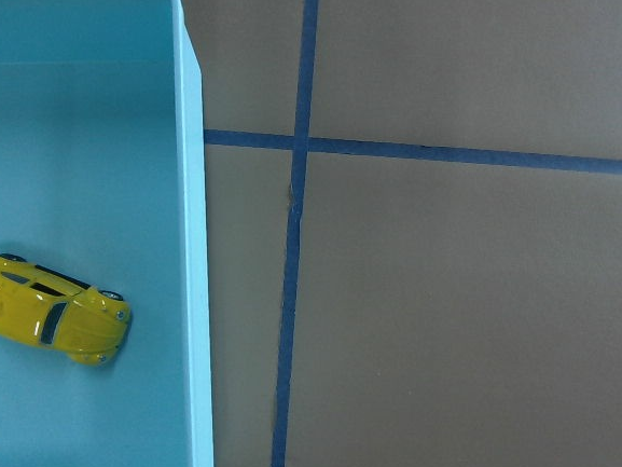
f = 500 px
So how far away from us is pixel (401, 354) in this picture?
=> 36.5 cm.
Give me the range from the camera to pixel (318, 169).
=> 35.7 cm.
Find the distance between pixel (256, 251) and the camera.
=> 35.8 cm.
